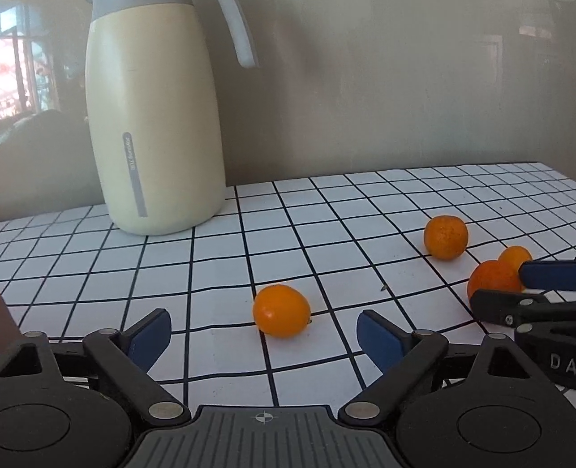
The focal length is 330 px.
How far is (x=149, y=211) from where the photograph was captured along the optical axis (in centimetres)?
28.8

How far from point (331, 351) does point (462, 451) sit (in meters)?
0.14

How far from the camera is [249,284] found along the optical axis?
244mm

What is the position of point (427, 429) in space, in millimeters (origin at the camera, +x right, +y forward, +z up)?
(28, 53, -38)

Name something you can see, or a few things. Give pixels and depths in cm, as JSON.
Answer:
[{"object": "black grid", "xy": [220, 264], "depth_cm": 26.6}, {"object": "small oval fruit", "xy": [281, 309], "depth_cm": 18.5}]

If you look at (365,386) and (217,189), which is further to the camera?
(217,189)

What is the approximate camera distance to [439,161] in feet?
1.61

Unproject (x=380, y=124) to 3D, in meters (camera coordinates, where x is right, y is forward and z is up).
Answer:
(0.134, 0.448, 0.155)

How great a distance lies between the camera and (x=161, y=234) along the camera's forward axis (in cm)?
30.6

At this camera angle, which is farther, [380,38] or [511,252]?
[380,38]

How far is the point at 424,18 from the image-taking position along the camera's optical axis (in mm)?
384

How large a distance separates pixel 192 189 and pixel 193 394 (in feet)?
0.64

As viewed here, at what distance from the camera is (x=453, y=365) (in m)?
0.08

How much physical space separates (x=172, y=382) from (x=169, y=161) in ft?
0.62

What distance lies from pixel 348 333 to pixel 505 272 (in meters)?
0.11

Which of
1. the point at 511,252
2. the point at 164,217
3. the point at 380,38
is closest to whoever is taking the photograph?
the point at 511,252

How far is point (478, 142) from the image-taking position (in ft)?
1.61

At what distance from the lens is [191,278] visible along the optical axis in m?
0.25
